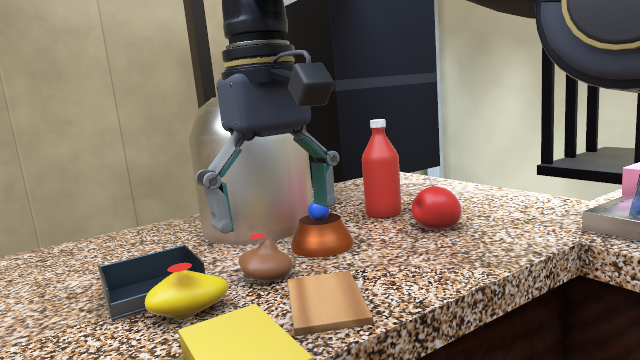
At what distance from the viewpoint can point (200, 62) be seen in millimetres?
1350

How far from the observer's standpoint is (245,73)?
35.9cm

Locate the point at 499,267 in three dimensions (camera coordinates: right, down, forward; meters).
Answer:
(0.280, 0.136, 0.682)

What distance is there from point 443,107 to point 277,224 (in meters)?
1.602

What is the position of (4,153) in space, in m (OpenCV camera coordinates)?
(-1.025, -0.086, 1.421)

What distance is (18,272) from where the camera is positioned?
2.814 feet

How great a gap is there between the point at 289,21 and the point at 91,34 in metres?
0.713

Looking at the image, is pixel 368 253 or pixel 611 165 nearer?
pixel 368 253

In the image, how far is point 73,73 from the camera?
4.904ft

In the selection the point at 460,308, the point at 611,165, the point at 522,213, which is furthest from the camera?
the point at 611,165

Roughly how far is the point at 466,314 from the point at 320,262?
26.1cm

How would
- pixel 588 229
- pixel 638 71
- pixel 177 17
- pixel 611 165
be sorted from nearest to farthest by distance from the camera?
pixel 638 71 → pixel 588 229 → pixel 611 165 → pixel 177 17

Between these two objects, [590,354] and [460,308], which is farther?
[590,354]

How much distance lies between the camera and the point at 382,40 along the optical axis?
5.310 feet

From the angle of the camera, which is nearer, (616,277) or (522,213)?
(616,277)

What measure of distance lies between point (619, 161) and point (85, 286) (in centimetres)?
133.8

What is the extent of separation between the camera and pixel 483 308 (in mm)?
630

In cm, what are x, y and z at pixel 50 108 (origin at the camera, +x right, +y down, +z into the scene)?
(-90.7, -24.1, 147.2)

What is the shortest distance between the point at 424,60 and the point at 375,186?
3.133 ft

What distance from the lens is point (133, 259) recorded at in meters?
0.724

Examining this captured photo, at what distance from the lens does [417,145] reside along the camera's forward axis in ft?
5.821

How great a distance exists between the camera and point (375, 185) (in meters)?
0.972

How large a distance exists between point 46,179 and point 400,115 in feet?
4.231
